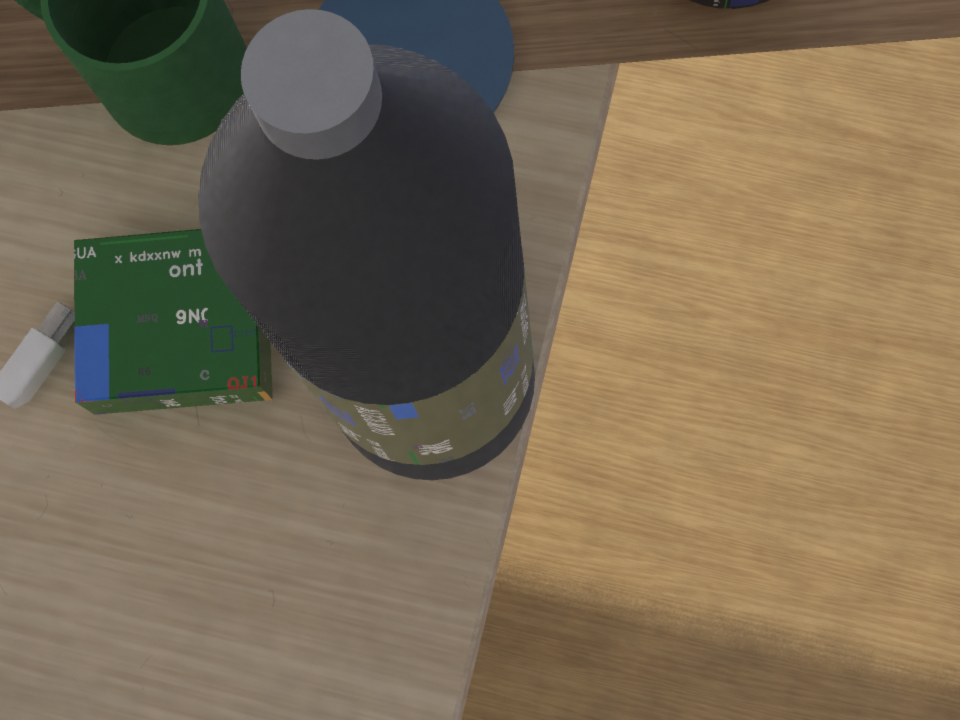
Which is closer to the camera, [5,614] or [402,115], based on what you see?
[402,115]

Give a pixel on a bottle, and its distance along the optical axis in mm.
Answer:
(376, 242), 373 mm

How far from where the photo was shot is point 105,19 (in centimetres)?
65.9

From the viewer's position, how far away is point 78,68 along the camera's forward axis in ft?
1.99

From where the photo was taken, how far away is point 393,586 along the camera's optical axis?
0.62 meters

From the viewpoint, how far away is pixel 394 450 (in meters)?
0.56

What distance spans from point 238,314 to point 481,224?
0.25 metres

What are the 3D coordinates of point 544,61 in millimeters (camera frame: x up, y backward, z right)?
(134, -666, 29)

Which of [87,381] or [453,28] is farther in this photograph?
[453,28]

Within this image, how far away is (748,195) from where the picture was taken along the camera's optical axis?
5.059 feet

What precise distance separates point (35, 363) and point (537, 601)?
89.3 centimetres

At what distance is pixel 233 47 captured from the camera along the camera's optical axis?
2.099 feet

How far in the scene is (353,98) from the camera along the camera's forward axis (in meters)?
0.33

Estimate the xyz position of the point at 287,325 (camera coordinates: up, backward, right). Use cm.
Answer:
(0.9, -39.9, -5.2)

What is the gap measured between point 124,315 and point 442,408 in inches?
7.44

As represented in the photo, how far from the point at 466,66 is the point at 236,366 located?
0.17 metres

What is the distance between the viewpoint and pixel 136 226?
659 mm

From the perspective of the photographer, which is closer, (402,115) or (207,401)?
(402,115)
